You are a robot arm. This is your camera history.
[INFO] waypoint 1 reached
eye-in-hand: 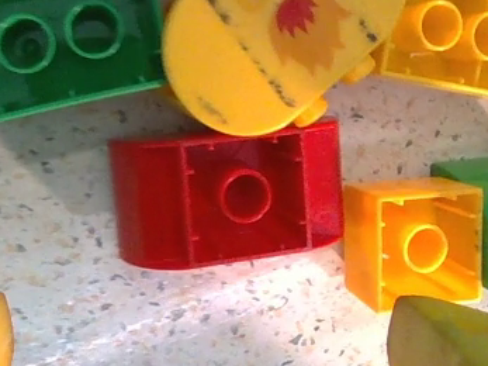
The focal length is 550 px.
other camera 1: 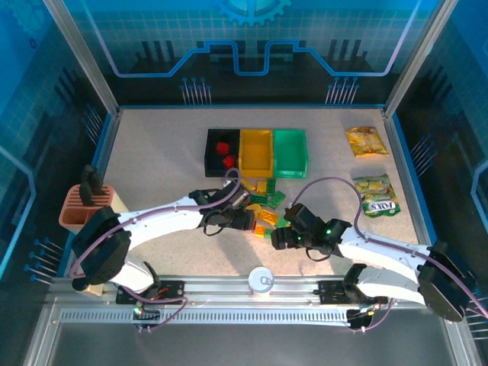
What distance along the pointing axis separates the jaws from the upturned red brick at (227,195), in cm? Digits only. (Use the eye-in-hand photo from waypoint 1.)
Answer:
4.7
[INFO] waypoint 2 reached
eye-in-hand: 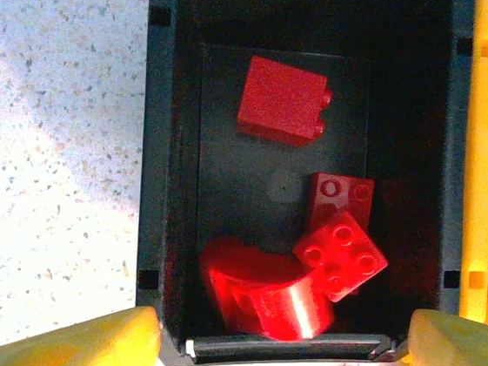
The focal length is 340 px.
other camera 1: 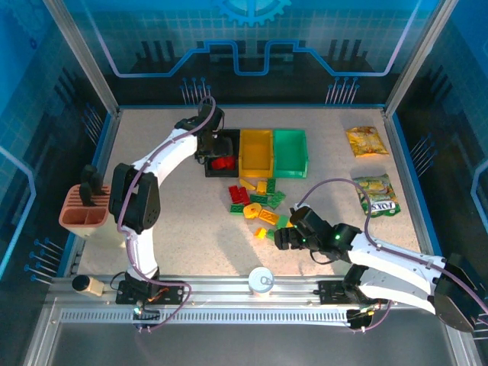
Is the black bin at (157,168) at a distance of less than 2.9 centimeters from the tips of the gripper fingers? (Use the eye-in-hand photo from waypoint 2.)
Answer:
no
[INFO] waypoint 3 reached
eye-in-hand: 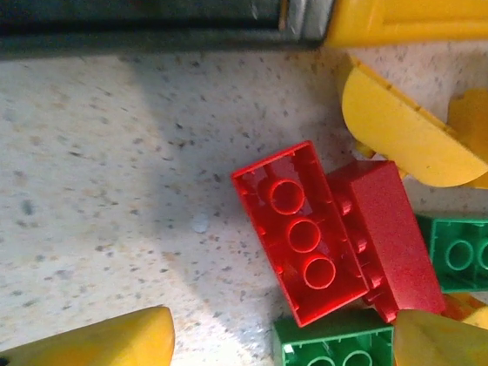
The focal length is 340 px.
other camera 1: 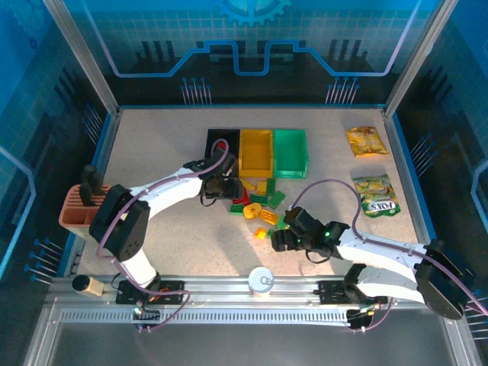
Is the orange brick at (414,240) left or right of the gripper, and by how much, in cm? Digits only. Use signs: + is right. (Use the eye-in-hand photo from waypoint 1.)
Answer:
+5.9
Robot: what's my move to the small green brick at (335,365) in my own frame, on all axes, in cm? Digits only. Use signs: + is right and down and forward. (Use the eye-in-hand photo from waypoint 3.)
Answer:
[+2.2, +5.1, +2.7]
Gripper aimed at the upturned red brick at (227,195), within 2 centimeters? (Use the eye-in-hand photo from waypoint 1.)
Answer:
yes
